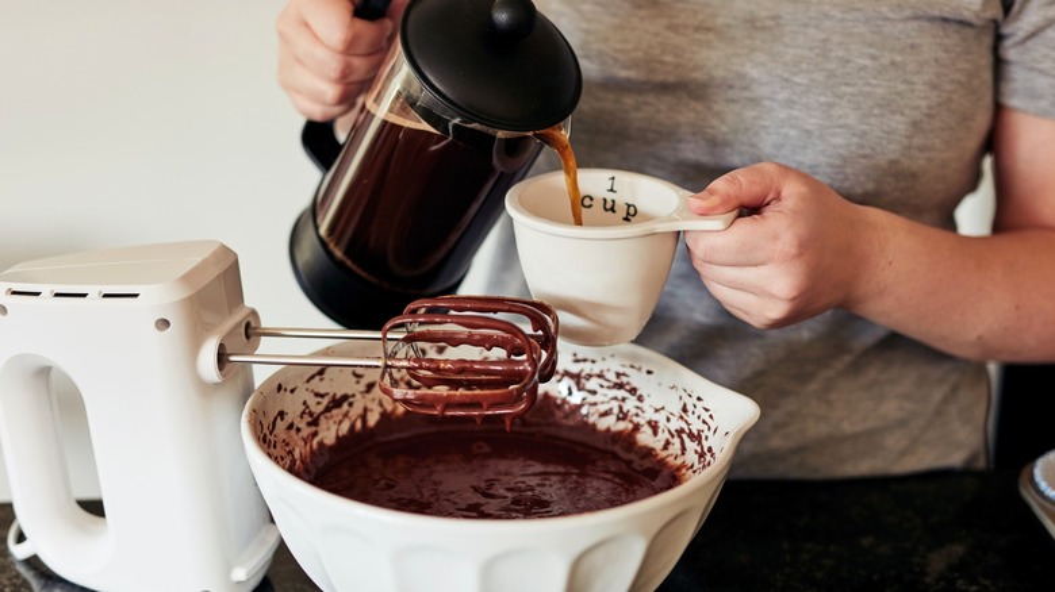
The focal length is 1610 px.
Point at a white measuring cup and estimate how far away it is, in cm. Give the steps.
Pixel: (601, 248)
Endpoints: (525, 272), (736, 212)
Size in pixels = √((736 - 525)² + (272 - 212)²) = 219 px
True size ≈ 11.0 cm
Distance from the camera = focal length × true size / size in pixels = 1610 × 11.0 / 219 = 80.9 cm
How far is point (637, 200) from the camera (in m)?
0.854
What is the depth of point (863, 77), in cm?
101.2
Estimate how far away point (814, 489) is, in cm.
96.5
